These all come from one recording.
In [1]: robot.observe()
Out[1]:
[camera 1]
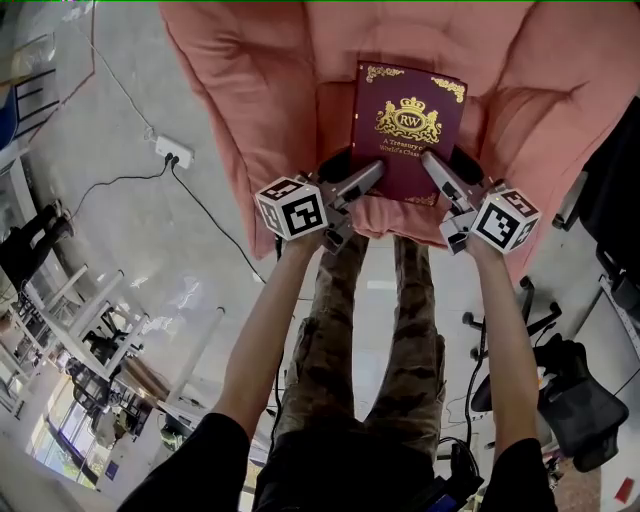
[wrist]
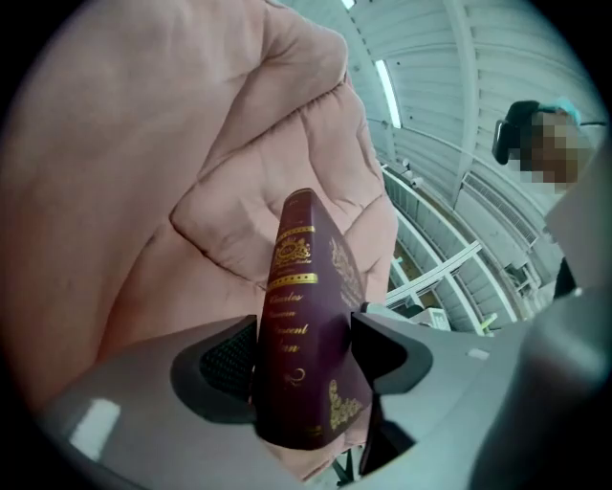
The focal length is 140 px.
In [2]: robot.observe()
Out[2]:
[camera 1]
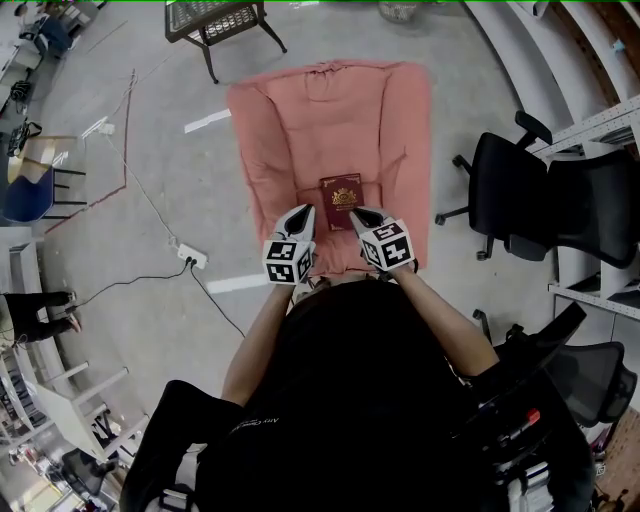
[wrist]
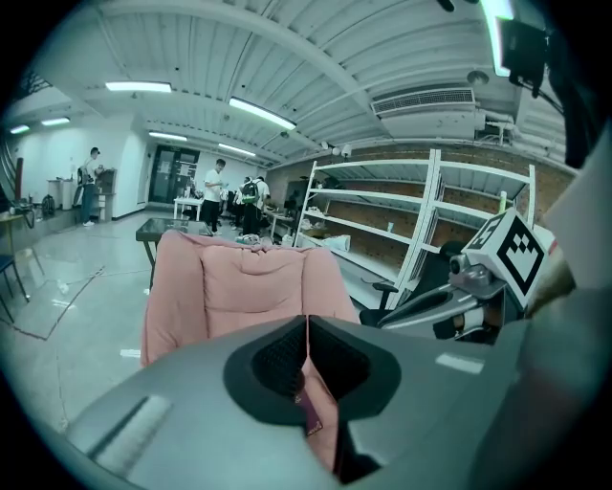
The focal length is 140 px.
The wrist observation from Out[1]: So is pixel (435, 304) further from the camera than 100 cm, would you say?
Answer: Yes
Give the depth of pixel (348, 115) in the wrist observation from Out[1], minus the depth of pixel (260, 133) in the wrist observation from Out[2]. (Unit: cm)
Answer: -302.5
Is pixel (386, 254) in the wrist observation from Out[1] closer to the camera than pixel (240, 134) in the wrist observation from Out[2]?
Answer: Yes
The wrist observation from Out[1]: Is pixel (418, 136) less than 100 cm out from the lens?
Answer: No
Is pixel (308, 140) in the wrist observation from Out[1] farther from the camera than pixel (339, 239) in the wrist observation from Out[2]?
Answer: No
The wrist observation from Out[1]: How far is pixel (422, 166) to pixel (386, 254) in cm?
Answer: 340.4
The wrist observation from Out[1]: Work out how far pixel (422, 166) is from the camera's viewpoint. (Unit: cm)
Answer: 233.7
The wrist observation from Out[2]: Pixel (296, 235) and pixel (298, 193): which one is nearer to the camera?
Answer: pixel (296, 235)
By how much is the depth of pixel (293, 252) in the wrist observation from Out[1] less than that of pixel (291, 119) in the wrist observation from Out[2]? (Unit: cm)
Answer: 234.3
